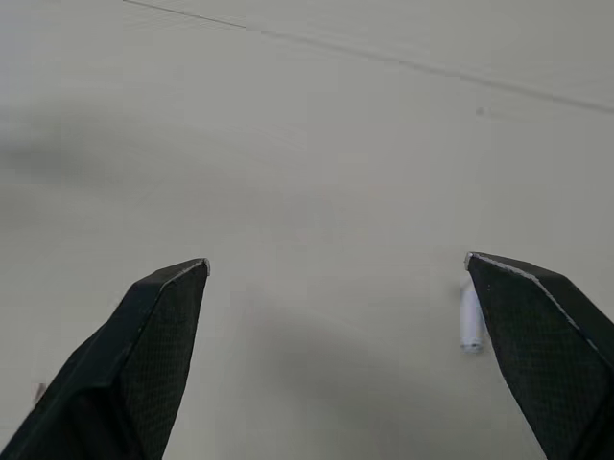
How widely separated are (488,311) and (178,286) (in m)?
0.073

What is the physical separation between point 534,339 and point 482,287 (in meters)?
0.023

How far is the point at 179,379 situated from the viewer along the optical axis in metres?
0.077

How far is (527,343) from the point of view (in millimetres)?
75

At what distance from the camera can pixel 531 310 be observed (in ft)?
0.241

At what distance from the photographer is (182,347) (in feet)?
0.262

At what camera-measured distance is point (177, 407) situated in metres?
0.076

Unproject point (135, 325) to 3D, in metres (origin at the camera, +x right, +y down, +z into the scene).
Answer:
(-0.030, 0.016, 0.063)

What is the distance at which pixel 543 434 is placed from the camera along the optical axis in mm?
70

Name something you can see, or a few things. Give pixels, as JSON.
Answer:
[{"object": "small white earbud", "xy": [470, 319]}]

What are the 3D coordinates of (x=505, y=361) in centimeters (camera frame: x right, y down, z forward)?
(4.4, 2.9, 8.3)

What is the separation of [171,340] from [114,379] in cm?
1.8

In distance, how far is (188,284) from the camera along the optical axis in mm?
87

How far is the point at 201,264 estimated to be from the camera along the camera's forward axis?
0.098 metres
